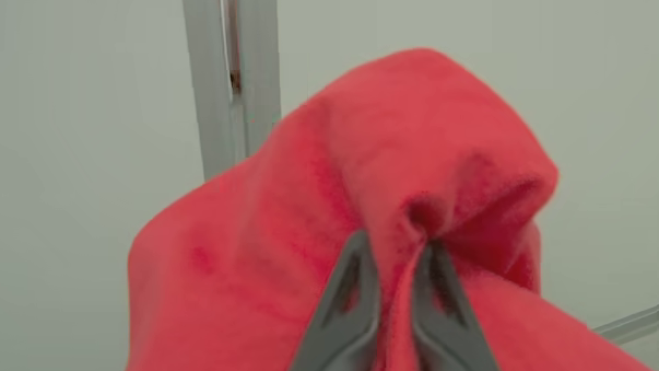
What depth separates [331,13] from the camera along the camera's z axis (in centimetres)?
54.3

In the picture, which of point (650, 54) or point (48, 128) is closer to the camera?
point (48, 128)

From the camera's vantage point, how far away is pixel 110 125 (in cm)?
50.6

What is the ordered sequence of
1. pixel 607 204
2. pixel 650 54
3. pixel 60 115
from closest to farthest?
pixel 60 115
pixel 650 54
pixel 607 204

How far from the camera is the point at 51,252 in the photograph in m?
0.531

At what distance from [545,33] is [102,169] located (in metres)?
0.530

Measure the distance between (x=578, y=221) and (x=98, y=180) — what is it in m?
0.694

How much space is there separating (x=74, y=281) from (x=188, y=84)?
0.758ft

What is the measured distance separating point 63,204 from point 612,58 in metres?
0.697

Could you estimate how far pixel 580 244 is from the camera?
2.803 feet

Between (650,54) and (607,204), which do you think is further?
(607,204)

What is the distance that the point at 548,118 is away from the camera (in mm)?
712

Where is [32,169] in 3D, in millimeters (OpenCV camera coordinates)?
(-264, -14, 496)

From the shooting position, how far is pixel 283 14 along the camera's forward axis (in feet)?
1.730

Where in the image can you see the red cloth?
(290, 336)

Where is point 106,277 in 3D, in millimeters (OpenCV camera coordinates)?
(-229, 95, 563)

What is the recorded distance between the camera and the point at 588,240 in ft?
2.819

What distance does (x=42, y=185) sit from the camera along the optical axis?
503mm
